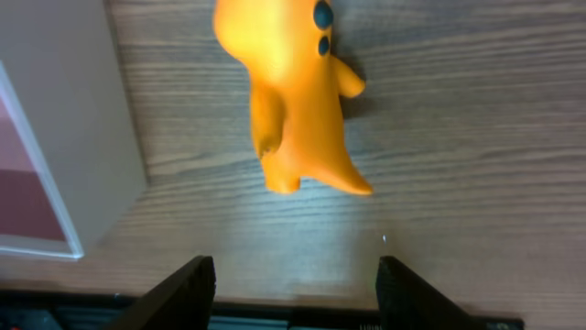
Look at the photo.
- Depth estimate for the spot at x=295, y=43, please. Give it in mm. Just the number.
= 149
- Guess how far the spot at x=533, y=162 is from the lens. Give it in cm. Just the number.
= 22.7
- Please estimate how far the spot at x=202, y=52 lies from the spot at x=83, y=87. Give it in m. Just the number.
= 0.081
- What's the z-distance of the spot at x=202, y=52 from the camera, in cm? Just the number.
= 21.6
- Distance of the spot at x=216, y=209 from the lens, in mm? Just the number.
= 289
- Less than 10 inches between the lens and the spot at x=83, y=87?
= yes
